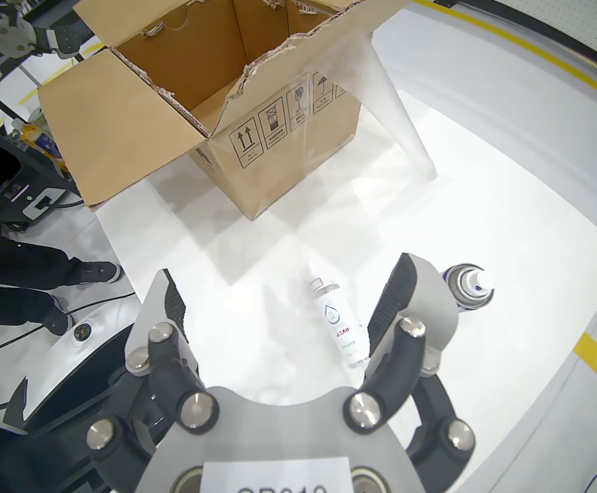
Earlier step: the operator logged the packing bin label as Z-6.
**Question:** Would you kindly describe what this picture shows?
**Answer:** A two-fingered gripper is held over a white surface with a clear bottle, a can-like container with a white top, and an open cardboard box.

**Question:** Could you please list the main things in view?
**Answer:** Gripper, cardboard box, clear bottle, can-like container, white table, person's legs

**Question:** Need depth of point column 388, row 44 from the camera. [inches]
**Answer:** 49.7in

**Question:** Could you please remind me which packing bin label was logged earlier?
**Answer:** Z-6

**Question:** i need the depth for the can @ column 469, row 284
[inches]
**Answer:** 7.4in

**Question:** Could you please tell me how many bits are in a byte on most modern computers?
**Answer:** Eight bits

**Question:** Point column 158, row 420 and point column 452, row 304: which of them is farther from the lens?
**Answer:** Point column 158, row 420

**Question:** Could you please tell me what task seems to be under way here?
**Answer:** Probably picking up a bottle

